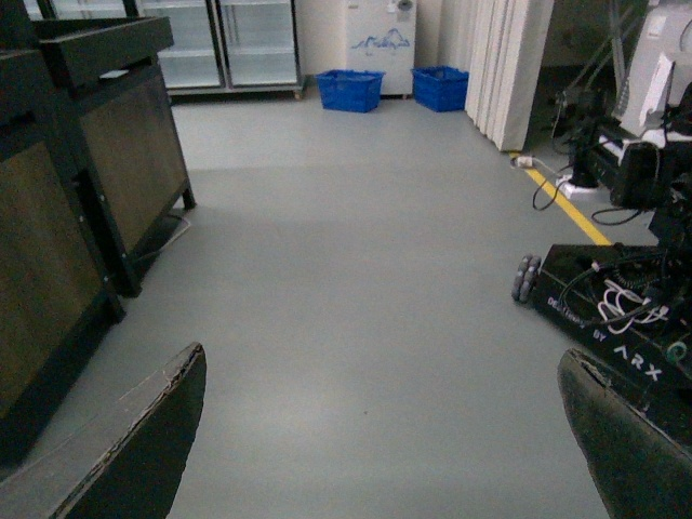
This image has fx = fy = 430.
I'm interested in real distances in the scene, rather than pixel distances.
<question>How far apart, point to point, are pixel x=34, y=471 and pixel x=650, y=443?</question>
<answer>9.7 centimeters.</answer>
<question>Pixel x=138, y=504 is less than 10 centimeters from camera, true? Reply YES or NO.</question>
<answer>YES.</answer>
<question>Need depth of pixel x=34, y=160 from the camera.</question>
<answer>87.8 centimeters.</answer>
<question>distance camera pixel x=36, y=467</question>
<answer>6.2 centimeters.</answer>
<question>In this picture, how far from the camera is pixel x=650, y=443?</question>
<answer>7.2 centimeters.</answer>
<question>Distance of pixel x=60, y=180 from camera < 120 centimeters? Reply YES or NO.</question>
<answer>YES.</answer>
